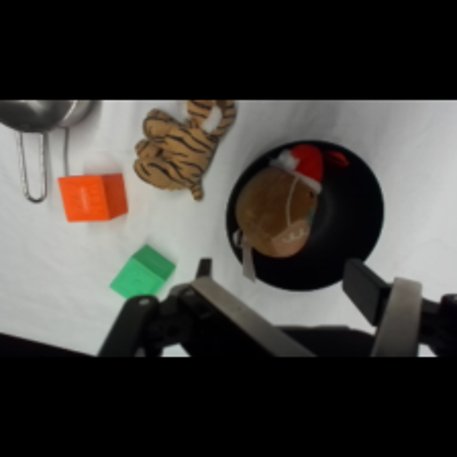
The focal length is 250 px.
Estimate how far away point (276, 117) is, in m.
0.31
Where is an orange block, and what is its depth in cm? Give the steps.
Position in the image: (86, 198)
Endpoints: (91, 177), (96, 222)
Size in the image = √((96 - 91)² + (222 - 177)²) = 45 px
Actual size ≈ 5.4 cm
Distance = focal length · actual size / size in the image = 250 · 5.4 / 45 = 30.0 cm
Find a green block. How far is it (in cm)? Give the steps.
Position in the image: (145, 272)
Endpoints: (126, 299), (159, 255)
Size in the image = √((159 - 126)² + (299 - 255)²) = 55 px
Actual size ≈ 7.1 cm
Distance = focal length · actual size / size in the image = 250 · 7.1 / 55 = 32.3 cm
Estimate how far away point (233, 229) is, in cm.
28.7
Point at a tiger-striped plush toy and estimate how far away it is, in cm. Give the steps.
Position in the image: (174, 156)
Endpoints: (143, 123), (213, 152)
Size in the image = √((213 - 143)² + (152 - 123)²) = 76 px
Actual size ≈ 8.0 cm
Distance = focal length · actual size / size in the image = 250 · 8.0 / 76 = 26.3 cm
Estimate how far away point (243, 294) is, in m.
0.37
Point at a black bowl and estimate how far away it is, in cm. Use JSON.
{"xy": [349, 217], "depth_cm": 31.5}
